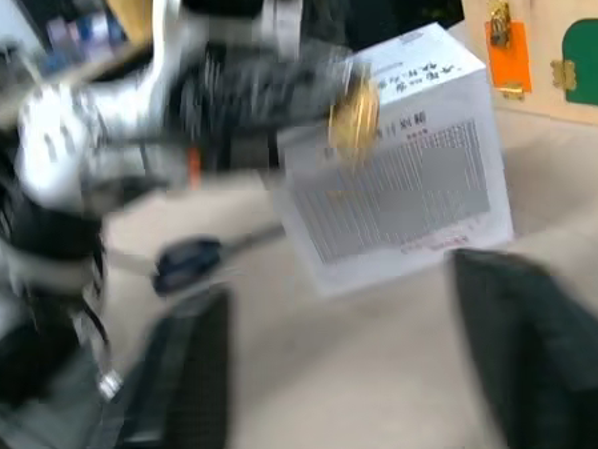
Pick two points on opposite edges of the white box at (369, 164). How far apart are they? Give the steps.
Physical size ≈ 15.7 cm
Edge pixels: (274, 195), (496, 124)
Size in the image = √((496 - 274)² + (195 - 124)²) = 233 px
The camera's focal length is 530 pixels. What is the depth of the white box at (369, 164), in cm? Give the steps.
Depth = focal length × physical size / size in the image = 530 × 15.7 / 233 = 35.7 cm
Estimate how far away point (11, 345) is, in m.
0.33
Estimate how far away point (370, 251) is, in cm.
39.7
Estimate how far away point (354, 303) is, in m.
0.42
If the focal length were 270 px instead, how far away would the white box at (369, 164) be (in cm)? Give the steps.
Depth = focal length × physical size / size in the image = 270 × 15.7 / 233 = 18.2 cm
